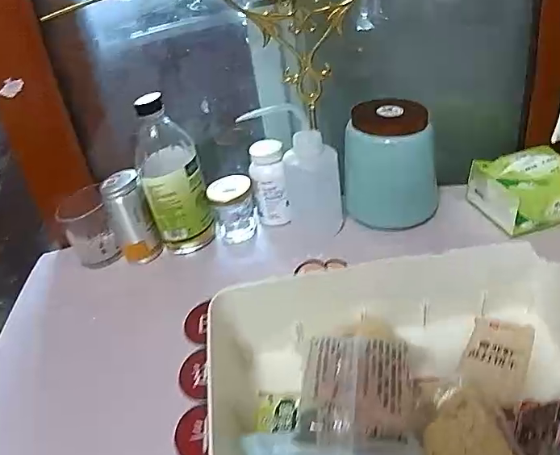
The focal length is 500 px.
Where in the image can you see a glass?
(88, 230)

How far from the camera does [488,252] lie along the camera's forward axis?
0.410 metres

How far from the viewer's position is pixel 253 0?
541mm

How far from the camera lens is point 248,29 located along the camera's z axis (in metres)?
0.565

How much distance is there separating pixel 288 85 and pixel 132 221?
24.9 centimetres

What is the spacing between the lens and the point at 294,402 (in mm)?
395

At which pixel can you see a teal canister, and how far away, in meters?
[390,165], 0.538 meters

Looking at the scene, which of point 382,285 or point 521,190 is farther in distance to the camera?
point 521,190

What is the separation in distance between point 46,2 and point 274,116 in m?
0.334

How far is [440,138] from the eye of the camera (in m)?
0.663

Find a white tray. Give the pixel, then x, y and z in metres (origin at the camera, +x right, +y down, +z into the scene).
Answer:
(229,347), at (-0.043, 0.099, 0.407)

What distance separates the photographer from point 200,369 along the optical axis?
46.3cm

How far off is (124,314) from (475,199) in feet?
1.464

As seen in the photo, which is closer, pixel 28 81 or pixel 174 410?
pixel 174 410

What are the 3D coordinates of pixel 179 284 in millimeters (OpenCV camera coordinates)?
(-118, 62, 572)

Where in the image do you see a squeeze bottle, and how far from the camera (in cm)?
[314,185], 56.5 cm

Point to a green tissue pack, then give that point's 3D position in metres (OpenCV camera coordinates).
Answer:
(528, 189), at (0.279, -0.056, 0.523)

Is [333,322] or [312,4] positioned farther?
[312,4]

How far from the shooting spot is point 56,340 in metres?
0.539

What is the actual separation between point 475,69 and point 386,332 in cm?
38.5

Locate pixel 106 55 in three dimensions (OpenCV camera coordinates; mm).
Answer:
(-216, -224, 568)

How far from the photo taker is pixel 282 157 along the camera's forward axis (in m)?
0.586
